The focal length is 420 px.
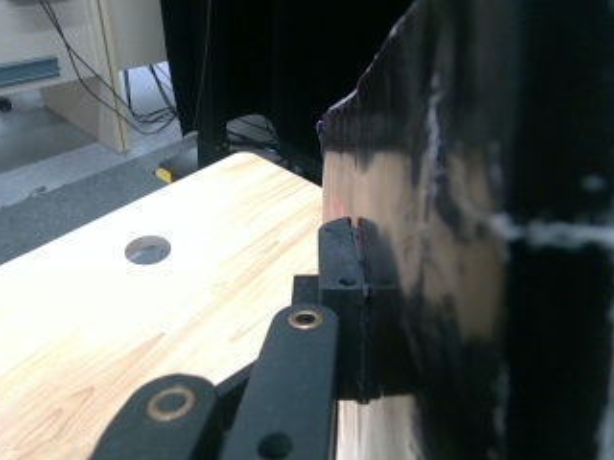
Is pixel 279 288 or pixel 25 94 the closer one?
pixel 279 288

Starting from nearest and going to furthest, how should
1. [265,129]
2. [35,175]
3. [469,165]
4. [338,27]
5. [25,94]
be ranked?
[469,165] < [338,27] < [35,175] < [265,129] < [25,94]

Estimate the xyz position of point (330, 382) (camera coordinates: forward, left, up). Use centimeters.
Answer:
(6.1, -0.4, -2.3)

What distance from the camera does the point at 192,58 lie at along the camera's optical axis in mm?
1388

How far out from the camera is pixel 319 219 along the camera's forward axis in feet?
1.837

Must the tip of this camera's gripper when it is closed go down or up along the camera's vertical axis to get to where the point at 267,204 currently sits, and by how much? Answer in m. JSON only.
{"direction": "up", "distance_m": 0.042}

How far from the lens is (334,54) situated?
134.6cm

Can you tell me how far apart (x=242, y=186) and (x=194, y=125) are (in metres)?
1.051

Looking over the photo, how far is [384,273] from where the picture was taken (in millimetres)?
85

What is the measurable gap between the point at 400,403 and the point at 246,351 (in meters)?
0.332

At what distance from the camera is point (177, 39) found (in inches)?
52.70

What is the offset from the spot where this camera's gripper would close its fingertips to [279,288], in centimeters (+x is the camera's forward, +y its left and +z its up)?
(34.3, 4.4, -5.7)

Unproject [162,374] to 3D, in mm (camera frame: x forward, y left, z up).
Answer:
(361, 125, -125)

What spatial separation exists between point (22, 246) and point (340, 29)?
1160 millimetres

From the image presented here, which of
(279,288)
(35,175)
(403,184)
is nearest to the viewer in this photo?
(403,184)

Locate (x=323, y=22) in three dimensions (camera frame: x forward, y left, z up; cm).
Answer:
(131.1, -5.2, 66.2)

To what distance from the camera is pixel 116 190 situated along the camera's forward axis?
148.4cm

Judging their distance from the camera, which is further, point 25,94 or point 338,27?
point 25,94

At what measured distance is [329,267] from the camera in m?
0.097

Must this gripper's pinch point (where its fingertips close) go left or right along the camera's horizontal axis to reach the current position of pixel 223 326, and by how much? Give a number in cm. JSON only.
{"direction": "left", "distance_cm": 9.5}

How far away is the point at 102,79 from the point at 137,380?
1.418 metres

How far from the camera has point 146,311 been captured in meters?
0.410

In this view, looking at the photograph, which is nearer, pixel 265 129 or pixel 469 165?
pixel 469 165

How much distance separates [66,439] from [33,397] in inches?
1.92

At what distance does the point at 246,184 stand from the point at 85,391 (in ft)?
1.108

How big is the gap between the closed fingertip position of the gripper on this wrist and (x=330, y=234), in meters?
0.012

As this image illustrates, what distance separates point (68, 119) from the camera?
1795 millimetres
